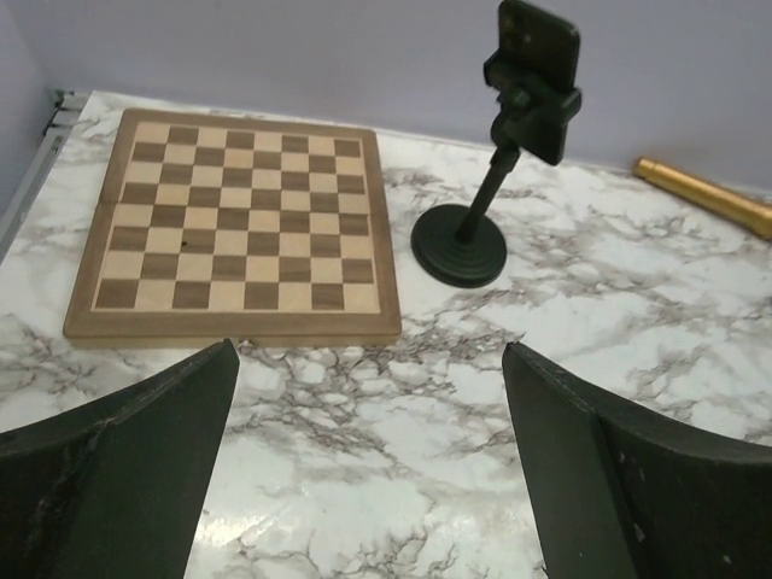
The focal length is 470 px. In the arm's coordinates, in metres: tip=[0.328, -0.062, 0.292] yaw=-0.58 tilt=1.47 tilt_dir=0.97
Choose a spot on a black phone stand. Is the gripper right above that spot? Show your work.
Black phone stand: at (460, 246)
Where the gripper would land: (313, 509)
Offset right in the picture ≈ 0.137 m
Offset up in the picture ≈ 0.271 m
Picture right, in the arm's axes = (cos(yaw), sin(yaw)) = (cos(-0.58), sin(-0.58)) = (0.836, -0.548)
Picture up, in the arm's axes = (-sin(yaw), cos(yaw)) = (0.548, 0.836)
Move = offset right × picture right + offset up × picture up = 0.137 × (0.836, -0.548) + 0.271 × (0.548, 0.836) = (0.263, 0.151) m
Target = tip + move = (0.328, -0.062) + (0.263, 0.151) = (0.591, 0.089) m
Length of the move = √(0.263² + 0.151²) = 0.303 m
Lined up (within 0.02 m)? 0.303 ≥ 0.02, so no
